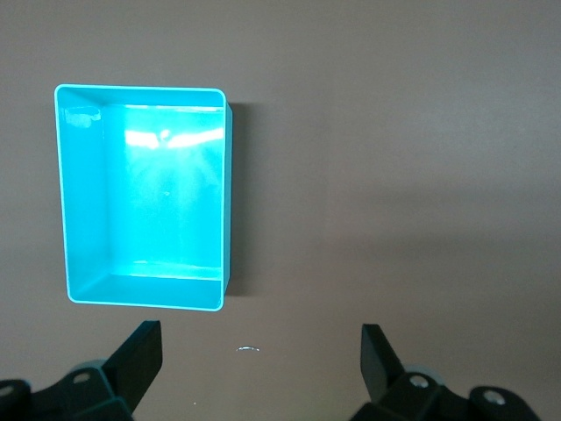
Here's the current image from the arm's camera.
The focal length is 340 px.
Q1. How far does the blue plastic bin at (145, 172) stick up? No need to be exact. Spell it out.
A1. Four inches.

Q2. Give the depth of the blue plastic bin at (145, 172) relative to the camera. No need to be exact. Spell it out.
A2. Twenty-three inches.

